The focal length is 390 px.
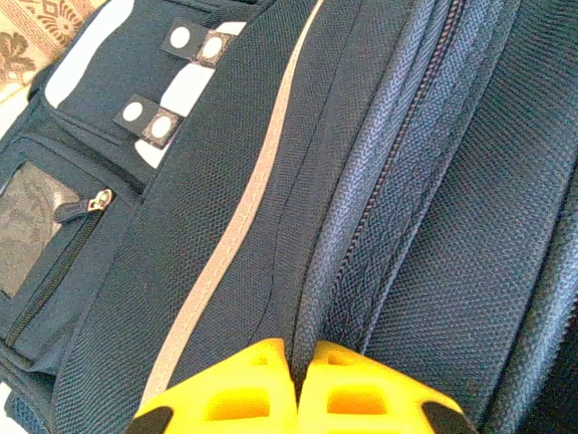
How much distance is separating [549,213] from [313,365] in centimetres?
5.5

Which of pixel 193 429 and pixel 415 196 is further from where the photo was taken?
pixel 415 196

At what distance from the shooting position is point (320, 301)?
76 millimetres

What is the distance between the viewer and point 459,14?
0.082m

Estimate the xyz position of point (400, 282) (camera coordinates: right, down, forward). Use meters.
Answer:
(0.025, 0.015, 0.087)

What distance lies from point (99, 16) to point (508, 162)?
0.342 m

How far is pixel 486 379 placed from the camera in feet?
0.239

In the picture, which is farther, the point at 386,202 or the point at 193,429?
the point at 386,202

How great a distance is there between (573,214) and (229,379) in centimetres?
7.2

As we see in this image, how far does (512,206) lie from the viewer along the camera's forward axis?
81 millimetres

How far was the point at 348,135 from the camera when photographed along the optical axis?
79mm

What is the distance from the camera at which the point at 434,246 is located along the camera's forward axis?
86 millimetres

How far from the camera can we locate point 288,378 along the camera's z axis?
0.242 feet

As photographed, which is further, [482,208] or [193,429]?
[482,208]

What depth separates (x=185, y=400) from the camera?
6.6cm

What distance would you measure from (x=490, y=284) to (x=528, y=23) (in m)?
0.065

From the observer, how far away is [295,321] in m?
0.078

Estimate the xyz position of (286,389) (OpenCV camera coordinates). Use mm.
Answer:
(0, 31, 70)

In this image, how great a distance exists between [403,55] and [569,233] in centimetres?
4.6

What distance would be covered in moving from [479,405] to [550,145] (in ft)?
0.177

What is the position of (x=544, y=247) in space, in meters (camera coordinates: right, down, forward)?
(0.050, 0.006, 0.075)
